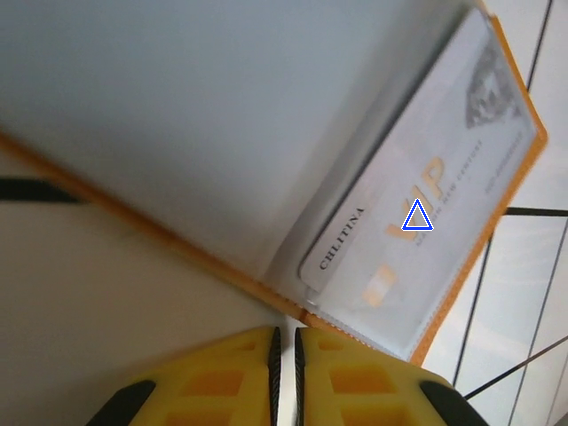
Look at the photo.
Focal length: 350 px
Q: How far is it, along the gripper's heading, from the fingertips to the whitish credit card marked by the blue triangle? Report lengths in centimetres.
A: 2.6
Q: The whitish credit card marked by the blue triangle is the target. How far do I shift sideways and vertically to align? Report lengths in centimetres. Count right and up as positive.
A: [+3.9, +2.6]
